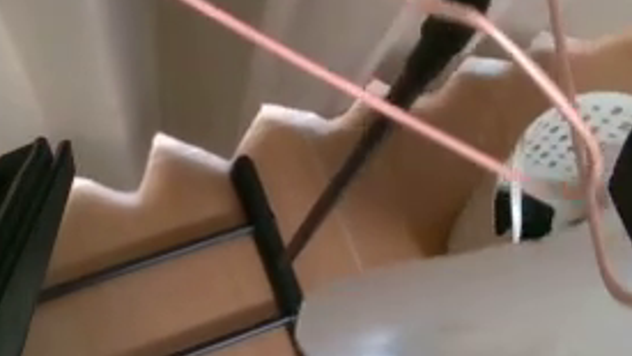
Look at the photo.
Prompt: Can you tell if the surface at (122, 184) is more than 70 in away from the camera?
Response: nope

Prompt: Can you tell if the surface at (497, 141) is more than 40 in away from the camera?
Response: yep

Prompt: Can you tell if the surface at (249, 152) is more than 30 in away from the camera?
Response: yep

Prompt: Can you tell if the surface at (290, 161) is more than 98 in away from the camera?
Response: nope

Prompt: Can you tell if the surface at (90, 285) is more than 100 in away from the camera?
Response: nope

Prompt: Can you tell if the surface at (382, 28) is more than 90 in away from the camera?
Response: nope

